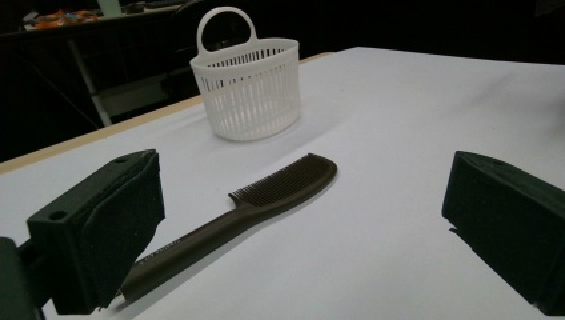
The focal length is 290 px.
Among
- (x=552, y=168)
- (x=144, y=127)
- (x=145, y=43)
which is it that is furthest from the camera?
(x=145, y=43)

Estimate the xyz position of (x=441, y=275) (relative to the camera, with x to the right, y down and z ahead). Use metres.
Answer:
(0.101, 0.073, 0.182)

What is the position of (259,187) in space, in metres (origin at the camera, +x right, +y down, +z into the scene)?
(-0.022, 0.025, 0.268)

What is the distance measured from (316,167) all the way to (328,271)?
0.380 feet

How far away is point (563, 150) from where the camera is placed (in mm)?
284

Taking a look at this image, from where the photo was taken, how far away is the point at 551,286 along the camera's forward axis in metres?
0.06

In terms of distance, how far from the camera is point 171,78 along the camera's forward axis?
4.071ft

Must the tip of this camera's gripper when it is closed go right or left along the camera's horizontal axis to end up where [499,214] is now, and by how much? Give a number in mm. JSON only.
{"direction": "right", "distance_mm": 46}

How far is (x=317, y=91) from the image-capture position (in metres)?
0.48

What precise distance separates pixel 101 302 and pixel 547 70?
2.139ft

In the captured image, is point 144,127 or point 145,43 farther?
point 145,43

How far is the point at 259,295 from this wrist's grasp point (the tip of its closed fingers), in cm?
10.7

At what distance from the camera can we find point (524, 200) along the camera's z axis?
67 mm

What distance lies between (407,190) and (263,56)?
27.1 centimetres

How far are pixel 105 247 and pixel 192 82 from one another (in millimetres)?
1406

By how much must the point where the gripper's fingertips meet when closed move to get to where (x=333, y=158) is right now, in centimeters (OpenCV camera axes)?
(4.5, -1.0, 19.5)

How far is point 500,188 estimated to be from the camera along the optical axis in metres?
0.07

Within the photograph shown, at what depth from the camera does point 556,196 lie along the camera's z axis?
0.07 metres

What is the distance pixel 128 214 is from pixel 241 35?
128.5 cm

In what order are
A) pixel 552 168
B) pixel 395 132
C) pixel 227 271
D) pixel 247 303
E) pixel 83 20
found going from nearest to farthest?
pixel 247 303, pixel 227 271, pixel 552 168, pixel 395 132, pixel 83 20

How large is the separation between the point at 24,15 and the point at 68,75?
0.43m

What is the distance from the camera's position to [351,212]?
0.24 meters

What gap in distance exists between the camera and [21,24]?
0.96 metres

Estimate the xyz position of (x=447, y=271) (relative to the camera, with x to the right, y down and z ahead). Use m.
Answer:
(0.106, 0.071, 0.184)

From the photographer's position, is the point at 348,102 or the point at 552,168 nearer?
the point at 552,168

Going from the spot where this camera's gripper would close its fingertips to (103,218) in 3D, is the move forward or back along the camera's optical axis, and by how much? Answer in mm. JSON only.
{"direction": "back", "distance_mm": 51}
